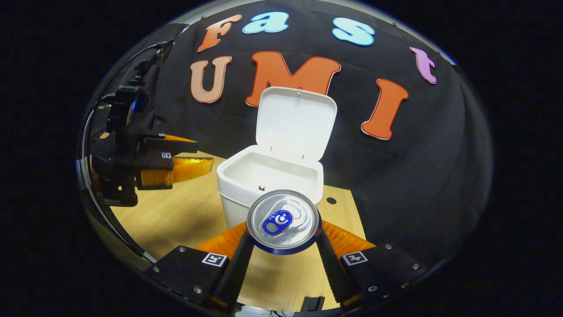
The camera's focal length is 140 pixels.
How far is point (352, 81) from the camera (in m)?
0.39
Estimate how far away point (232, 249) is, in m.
0.08
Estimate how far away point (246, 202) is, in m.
0.22
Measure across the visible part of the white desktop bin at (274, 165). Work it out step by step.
Physical size ≈ 21.4 cm
Edge pixels: (236, 153), (322, 168)
Size in the image = √((322 − 236)² + (168 − 153)²) = 87 px
